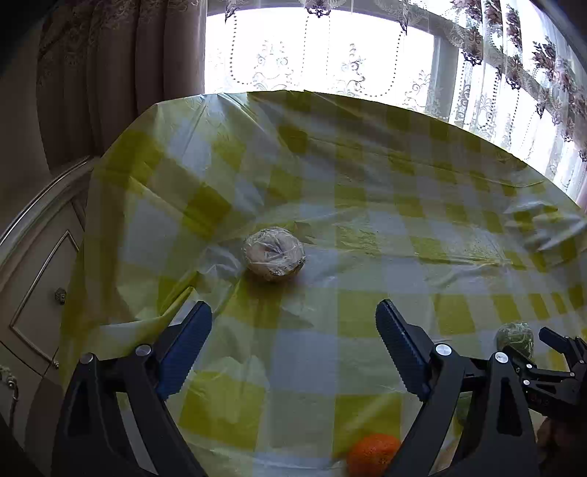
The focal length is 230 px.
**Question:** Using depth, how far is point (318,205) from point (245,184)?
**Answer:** 11.7cm.

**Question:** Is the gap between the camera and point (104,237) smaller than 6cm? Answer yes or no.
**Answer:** No.

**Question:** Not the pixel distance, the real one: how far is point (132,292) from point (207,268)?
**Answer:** 9.3cm.

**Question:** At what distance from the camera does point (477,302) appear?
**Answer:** 21.4cm.

